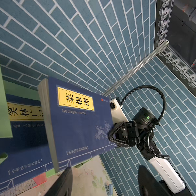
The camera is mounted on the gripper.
the held book located at (77, 122) horizontal side vs hand ... Left.
the held book located at (77, 122) distance from lens ... 19.6 centimeters.
